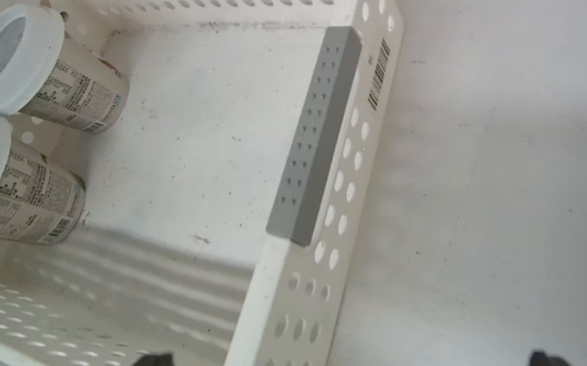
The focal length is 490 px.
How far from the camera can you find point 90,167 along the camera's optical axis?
1.207 ft

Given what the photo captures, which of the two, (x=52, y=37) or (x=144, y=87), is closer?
(x=52, y=37)

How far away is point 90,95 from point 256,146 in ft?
0.443

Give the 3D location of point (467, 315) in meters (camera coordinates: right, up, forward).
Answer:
(0.076, -0.052, 0.214)

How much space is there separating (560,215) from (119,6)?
334 millimetres

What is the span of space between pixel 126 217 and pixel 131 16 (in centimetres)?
15.3

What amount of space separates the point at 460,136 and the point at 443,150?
10 millimetres

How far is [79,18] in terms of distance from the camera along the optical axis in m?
0.395

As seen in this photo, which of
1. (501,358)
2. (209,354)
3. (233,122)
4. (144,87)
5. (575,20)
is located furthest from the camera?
(144,87)

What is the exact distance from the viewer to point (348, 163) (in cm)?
22.4

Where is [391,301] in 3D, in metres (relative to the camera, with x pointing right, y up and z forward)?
(0.046, -0.050, 0.231)

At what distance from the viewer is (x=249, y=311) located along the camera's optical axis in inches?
6.86

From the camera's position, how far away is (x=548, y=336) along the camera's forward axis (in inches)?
7.72

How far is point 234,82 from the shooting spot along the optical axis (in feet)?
1.060

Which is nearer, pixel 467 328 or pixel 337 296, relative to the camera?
pixel 467 328

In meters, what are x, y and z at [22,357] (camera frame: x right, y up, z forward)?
(-0.104, -0.061, 0.212)

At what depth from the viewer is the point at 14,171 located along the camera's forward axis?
0.313m

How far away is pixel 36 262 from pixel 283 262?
0.253 meters

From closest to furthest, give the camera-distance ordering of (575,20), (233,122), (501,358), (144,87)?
(501,358) < (575,20) < (233,122) < (144,87)

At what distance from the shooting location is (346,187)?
0.739 ft

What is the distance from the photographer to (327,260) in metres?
0.216

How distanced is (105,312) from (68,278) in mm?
45

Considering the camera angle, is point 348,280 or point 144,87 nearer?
point 348,280
